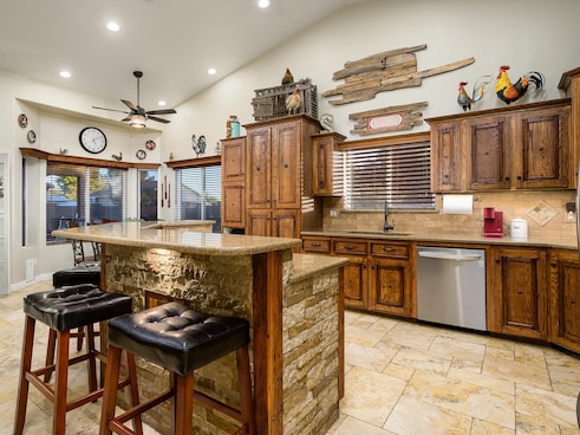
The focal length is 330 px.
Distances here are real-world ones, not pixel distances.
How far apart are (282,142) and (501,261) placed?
112 inches

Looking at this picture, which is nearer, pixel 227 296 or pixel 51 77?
pixel 227 296

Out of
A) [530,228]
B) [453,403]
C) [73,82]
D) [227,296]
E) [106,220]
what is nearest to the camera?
[227,296]

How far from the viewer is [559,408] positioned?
2161 millimetres

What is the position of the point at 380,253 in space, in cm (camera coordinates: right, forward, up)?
(101, 375, -40)

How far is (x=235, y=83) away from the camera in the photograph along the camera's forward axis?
5714mm

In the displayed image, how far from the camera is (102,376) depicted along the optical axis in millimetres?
2190

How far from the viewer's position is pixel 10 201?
4.77 meters

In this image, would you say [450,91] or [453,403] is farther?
[450,91]

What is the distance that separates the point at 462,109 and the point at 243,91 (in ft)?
11.2

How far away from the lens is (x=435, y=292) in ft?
11.4

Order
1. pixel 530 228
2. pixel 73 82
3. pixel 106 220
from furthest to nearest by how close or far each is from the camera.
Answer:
1. pixel 106 220
2. pixel 73 82
3. pixel 530 228

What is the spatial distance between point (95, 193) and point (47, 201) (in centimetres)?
84

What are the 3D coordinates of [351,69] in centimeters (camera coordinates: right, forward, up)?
(84, 456, 205)

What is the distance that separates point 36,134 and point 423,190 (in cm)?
612

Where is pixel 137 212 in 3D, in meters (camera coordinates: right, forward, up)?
(-3.24, 6.84, 0.12)

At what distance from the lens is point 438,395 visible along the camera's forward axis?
7.54 ft

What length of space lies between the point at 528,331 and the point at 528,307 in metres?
0.21

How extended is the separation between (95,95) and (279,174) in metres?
4.00

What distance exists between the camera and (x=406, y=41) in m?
4.18

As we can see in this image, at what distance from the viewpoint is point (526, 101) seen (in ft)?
11.7

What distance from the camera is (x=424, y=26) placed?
4069mm

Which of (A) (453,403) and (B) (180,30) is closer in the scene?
(A) (453,403)
